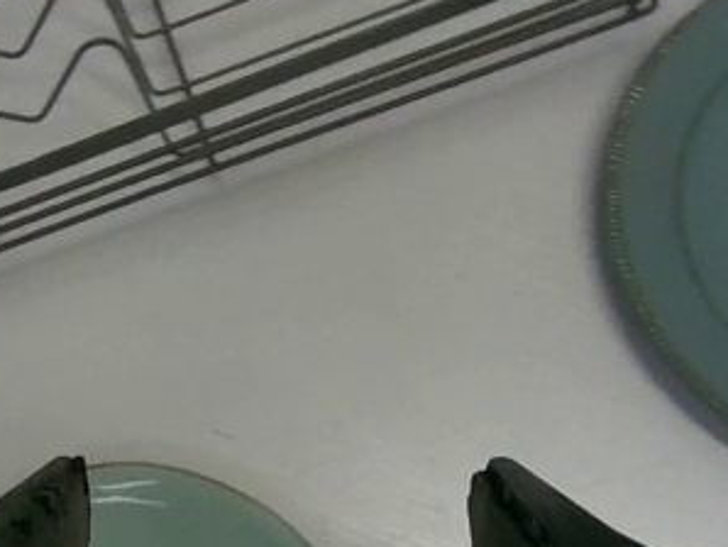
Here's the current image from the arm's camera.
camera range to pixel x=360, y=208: 39.8 cm
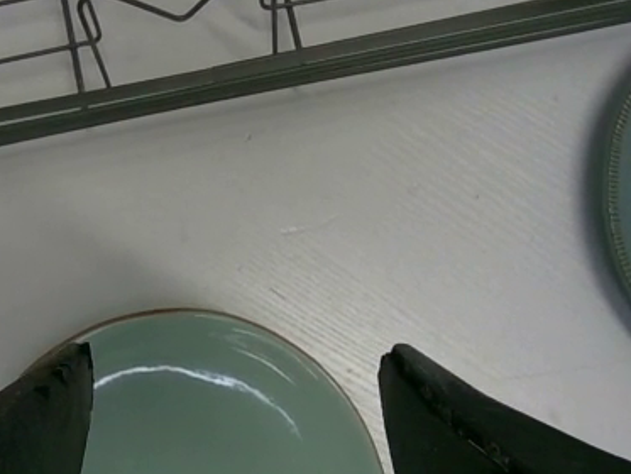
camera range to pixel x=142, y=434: 31.0 cm
